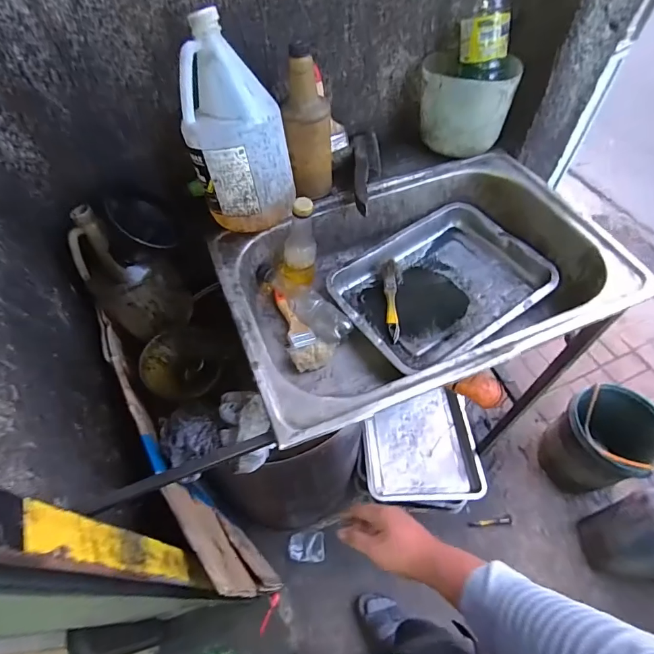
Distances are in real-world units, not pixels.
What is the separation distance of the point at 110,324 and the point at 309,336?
404mm

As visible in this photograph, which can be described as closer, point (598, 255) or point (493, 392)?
point (598, 255)

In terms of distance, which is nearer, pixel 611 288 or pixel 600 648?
pixel 600 648

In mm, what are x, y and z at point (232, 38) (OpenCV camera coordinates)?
(-143, -439, 620)

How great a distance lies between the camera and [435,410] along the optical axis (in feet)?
4.584

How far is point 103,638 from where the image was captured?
77.6 cm

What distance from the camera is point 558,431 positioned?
4.698 feet

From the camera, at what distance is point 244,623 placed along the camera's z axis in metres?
1.150

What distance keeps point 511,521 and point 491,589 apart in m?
1.198

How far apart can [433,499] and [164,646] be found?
0.824m

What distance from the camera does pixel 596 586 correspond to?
1344mm

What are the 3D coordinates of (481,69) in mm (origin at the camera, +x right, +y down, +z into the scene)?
(272, -454, 718)

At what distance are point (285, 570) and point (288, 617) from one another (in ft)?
0.382

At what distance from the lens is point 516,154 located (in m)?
0.799

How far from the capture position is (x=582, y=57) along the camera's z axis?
680 millimetres

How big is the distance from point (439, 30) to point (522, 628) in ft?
2.888

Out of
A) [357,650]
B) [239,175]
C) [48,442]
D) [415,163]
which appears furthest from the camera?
[357,650]

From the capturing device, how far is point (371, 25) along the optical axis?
2.255ft

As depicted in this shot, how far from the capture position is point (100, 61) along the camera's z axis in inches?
23.04

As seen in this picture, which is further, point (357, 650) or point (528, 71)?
point (357, 650)

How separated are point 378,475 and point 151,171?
39.22 inches

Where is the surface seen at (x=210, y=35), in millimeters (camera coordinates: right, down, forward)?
(-154, -384, 537)

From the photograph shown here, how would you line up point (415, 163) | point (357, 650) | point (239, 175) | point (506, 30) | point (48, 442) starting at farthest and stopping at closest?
point (357, 650), point (415, 163), point (506, 30), point (239, 175), point (48, 442)
